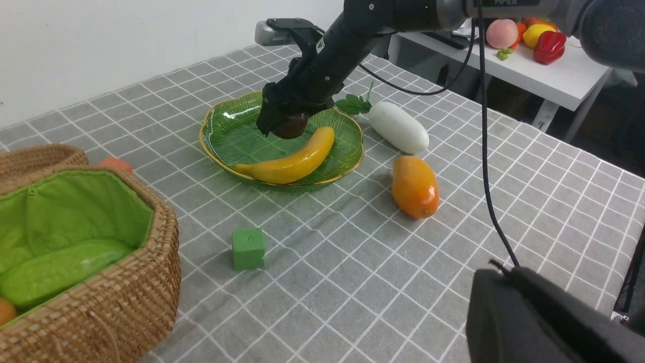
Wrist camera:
What's the distance from my viewpoint to the white radish (cm)? Format: JSON -> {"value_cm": 74.7}
What's the end-to-end length of the white radish (cm)? Format: JSON -> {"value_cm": 12.3}
Does the width of the white radish exceed 3cm? Format: JSON -> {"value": true}
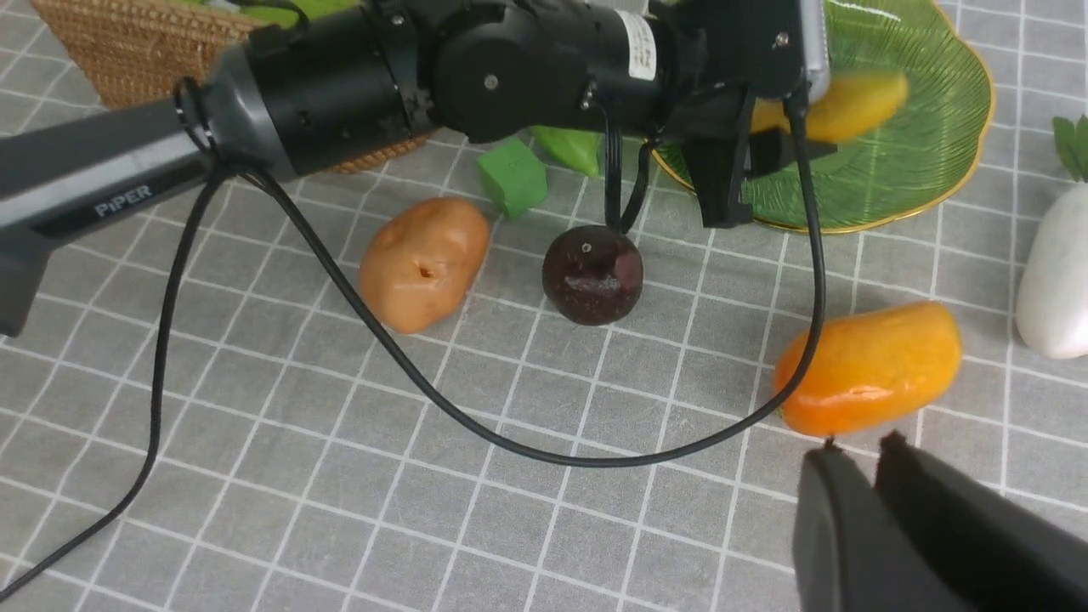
What's the distance from my viewpoint to the plum (cm)? Format: JSON -> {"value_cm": 46.0}
What's the end-to-end length of the mango located at (889, 351) (cm)? Format: JSON -> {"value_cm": 9.6}
Does the width of the mango located at (889, 351) exceed 10cm? Format: JSON -> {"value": false}
